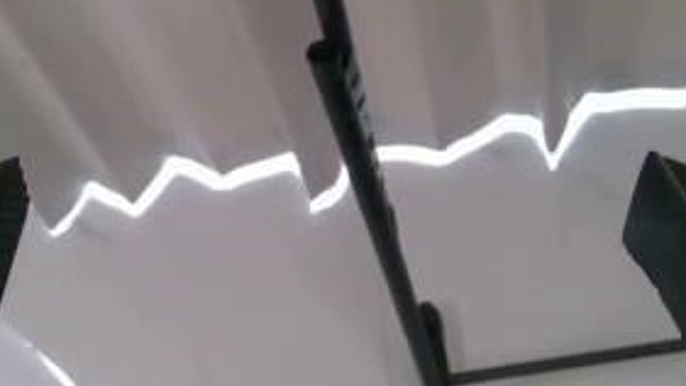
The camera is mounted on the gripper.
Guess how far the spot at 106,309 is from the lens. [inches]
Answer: 54.6 inches
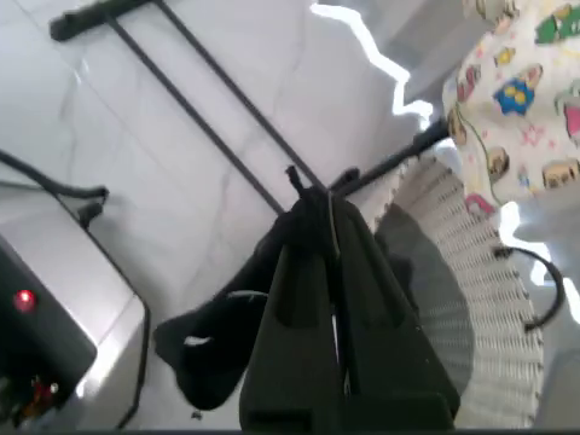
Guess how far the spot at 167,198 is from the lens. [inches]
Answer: 36.2 inches
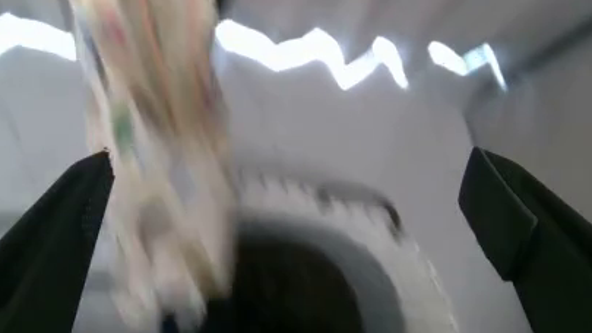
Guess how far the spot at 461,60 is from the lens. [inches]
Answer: 60.9 inches
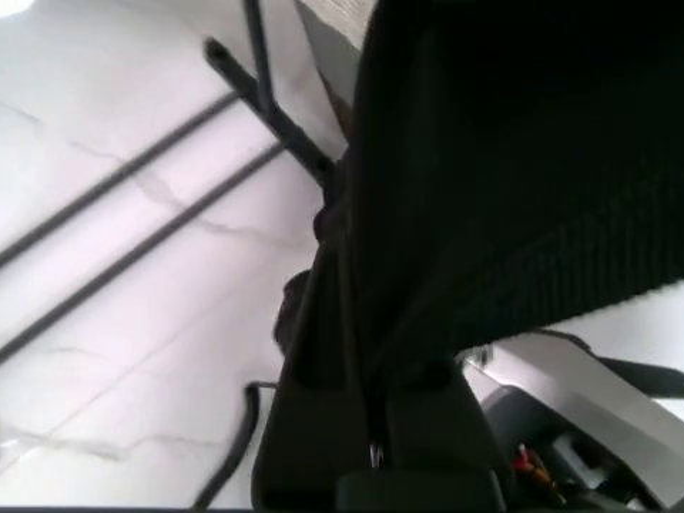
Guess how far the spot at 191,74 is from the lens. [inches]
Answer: 34.4 inches
